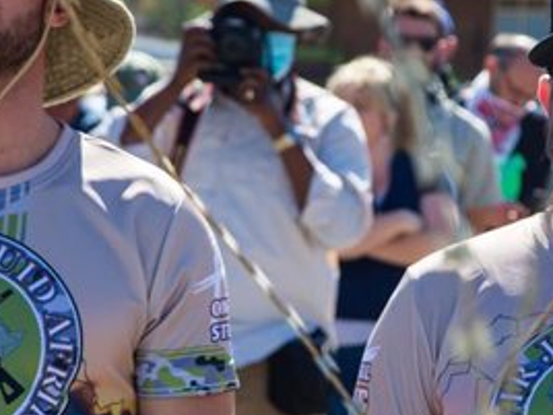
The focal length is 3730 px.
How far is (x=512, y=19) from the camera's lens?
61883 millimetres

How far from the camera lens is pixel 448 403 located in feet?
16.1

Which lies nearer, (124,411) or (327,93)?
(124,411)

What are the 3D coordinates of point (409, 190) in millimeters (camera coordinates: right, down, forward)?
(416, -52, 11642)

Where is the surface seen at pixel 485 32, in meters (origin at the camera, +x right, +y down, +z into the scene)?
(3.47, -2.91, 61.83)

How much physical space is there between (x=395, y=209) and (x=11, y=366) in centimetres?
639

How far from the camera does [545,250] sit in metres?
4.99

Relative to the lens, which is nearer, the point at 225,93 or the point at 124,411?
the point at 124,411

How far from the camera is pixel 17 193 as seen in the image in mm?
5353

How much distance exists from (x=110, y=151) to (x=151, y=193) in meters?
0.18

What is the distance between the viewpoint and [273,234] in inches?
369

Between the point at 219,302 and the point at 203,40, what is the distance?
4.07 meters

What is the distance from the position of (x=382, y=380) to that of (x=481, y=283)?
186 millimetres

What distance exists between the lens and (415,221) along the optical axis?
11424 mm

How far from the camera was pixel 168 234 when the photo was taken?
17.6 feet

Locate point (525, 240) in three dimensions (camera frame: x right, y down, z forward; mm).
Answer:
(337, 45, 5051)

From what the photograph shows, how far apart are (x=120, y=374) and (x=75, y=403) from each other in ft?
0.30

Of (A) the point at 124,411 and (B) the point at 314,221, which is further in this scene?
(B) the point at 314,221

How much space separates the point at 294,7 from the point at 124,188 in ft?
15.2

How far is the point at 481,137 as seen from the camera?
38.6 ft

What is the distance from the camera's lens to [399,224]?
11.4m
